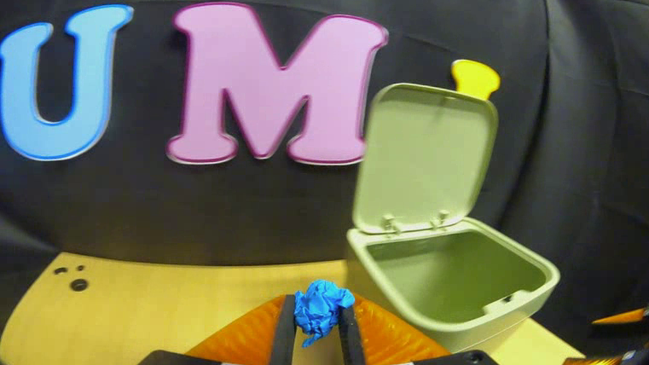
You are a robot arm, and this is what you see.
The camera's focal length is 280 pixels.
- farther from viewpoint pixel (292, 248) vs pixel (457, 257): pixel (292, 248)
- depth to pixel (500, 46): 507 mm
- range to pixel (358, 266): 282 mm
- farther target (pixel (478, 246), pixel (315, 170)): pixel (315, 170)
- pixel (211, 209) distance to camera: 499 mm
